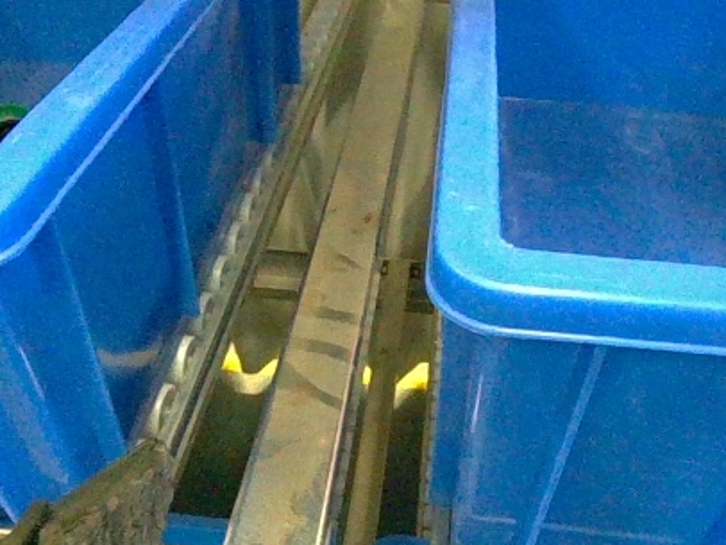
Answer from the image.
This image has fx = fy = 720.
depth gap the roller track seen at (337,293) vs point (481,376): 20.3 centimeters
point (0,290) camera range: 20.1 centimeters
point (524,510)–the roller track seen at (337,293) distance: 18.2 centimeters
